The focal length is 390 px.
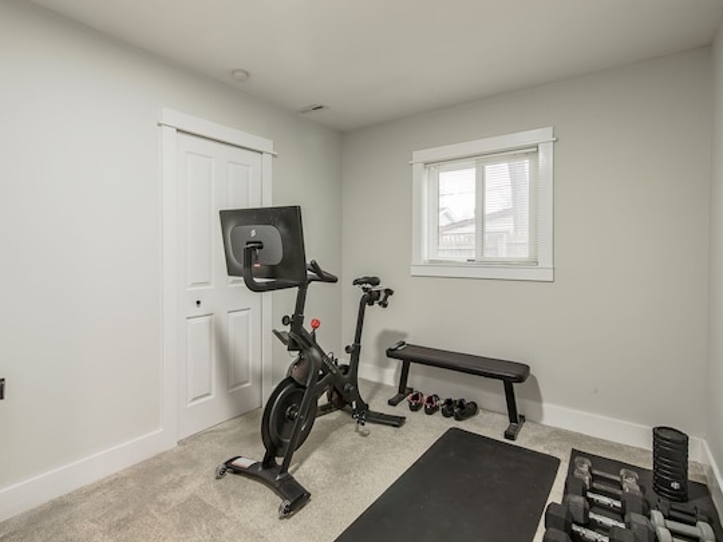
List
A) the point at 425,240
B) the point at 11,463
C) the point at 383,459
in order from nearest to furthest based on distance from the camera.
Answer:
the point at 11,463 → the point at 383,459 → the point at 425,240

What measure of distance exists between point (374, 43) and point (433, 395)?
269 centimetres

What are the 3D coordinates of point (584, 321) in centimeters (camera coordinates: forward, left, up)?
(286, -158, -36)

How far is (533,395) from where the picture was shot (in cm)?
305

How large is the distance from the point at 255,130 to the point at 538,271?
96.8 inches

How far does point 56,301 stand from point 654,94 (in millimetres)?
3783

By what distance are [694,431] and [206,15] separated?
377 cm

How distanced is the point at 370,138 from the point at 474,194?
121cm

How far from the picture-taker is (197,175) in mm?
2643

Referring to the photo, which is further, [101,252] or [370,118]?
[370,118]

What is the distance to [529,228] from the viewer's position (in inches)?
122

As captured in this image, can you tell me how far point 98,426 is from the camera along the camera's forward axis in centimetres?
216

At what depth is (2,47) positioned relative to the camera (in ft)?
5.81

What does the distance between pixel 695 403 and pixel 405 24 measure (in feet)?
9.46

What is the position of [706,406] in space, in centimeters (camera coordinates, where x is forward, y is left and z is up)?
(249, -210, -82)

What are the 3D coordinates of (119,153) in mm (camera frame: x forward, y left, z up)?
(2210, 1426, 695)

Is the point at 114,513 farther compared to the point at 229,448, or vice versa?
the point at 229,448

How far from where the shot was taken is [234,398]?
2.97 metres

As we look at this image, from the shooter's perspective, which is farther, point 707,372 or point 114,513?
point 707,372

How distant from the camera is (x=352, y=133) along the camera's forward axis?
3.96m

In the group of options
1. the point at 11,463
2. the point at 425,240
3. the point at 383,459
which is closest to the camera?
the point at 11,463

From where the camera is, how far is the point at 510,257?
3.20 meters

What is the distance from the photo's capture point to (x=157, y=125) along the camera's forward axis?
2388mm
